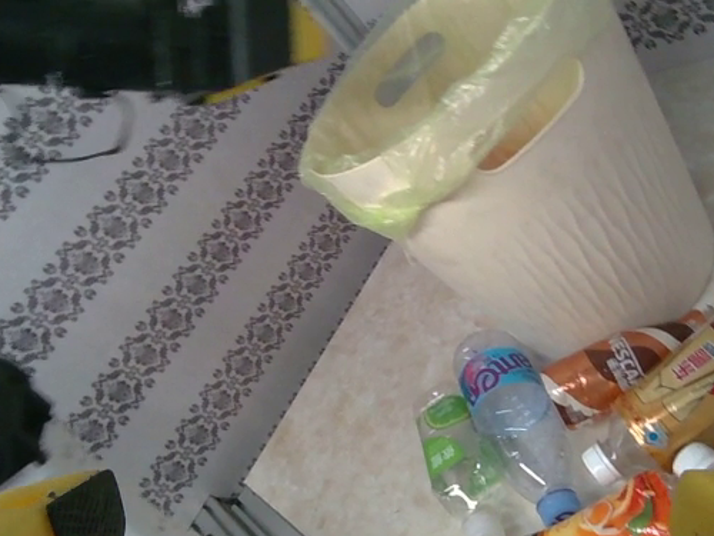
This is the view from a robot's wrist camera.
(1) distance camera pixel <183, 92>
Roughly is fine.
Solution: 33 cm
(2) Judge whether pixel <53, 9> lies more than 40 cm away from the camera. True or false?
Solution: False
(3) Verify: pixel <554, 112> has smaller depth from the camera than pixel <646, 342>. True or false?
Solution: True
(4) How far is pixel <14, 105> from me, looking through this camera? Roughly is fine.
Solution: 71 cm
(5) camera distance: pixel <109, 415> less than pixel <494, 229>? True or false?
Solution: False
